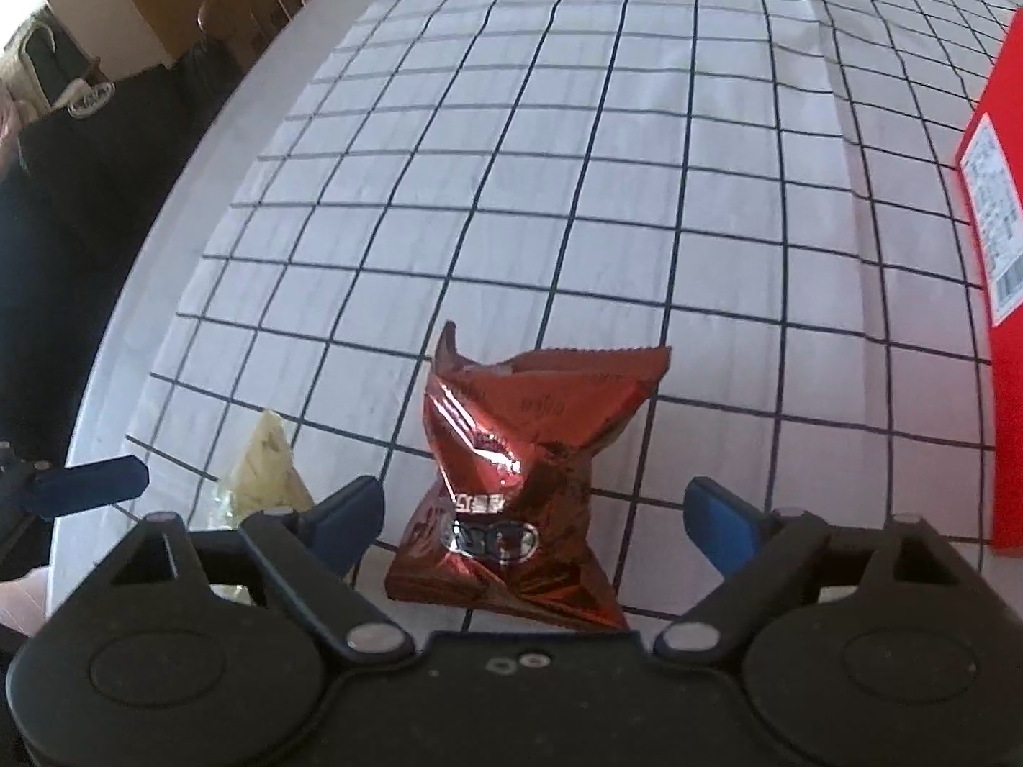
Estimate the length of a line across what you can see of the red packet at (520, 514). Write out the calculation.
Actual span ~ 7.4 cm
Opposite edges: (505, 615), (546, 349)
Span in the image = sqrt((546 - 505)**2 + (615 - 349)**2) = 269 px
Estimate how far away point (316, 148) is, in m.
0.29
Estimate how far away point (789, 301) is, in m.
0.20
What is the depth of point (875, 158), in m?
0.22
